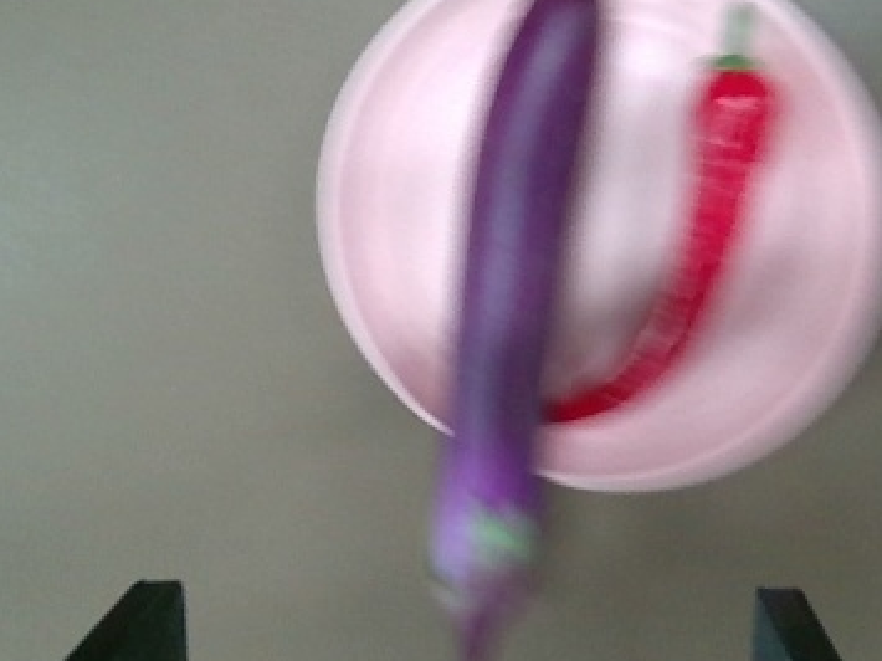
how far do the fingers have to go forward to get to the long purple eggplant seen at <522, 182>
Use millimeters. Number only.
159

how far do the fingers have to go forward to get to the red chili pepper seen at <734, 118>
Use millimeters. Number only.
166

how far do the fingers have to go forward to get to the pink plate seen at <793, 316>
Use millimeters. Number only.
183

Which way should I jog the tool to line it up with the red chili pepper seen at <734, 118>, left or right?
right

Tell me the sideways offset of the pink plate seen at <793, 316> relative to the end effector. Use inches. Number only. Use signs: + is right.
4.0

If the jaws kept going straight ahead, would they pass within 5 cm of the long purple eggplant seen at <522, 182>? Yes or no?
no

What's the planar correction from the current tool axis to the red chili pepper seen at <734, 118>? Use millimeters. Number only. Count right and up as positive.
77, 89

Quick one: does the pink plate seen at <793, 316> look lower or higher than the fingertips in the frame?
higher

